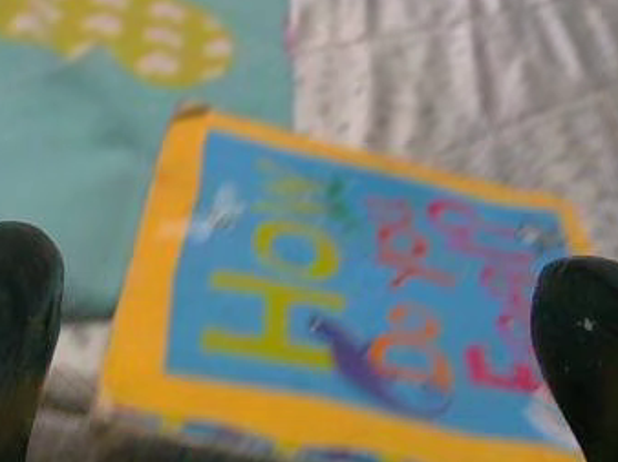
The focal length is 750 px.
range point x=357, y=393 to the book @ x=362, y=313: 3.4 cm
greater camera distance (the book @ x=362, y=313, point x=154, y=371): the book @ x=362, y=313
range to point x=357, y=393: 21.7 cm
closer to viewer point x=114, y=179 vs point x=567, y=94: point x=114, y=179
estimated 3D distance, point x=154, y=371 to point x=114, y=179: 8.8 cm
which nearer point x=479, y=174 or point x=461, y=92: point x=479, y=174
